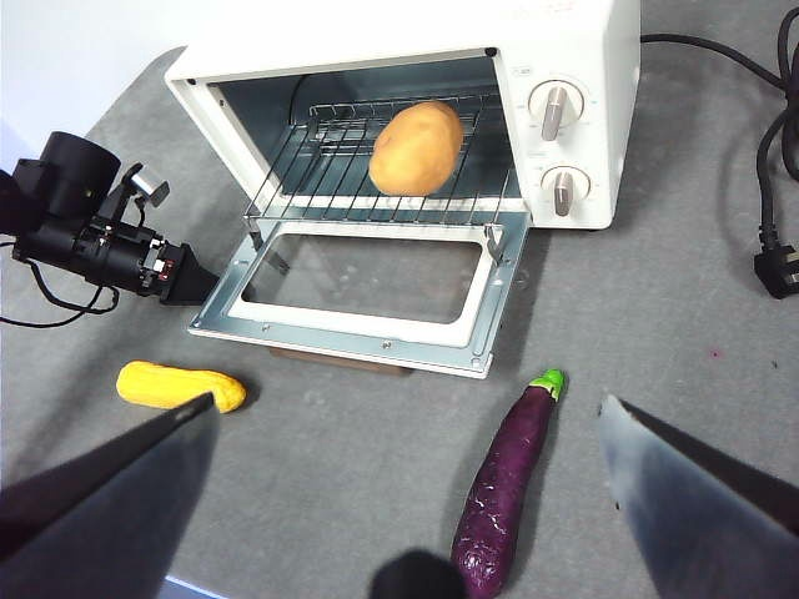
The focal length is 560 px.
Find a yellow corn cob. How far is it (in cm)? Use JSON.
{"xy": [145, 383], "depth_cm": 51.1}
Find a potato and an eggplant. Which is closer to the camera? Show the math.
Potato: pixel (417, 149), depth: about 44.0 cm
Eggplant: pixel (483, 543), depth: about 34.3 cm
Comparison: 34.3 < 44.0
Closer to the camera: eggplant
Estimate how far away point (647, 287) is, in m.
0.455
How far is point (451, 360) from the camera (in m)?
0.419
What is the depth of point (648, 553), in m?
0.111
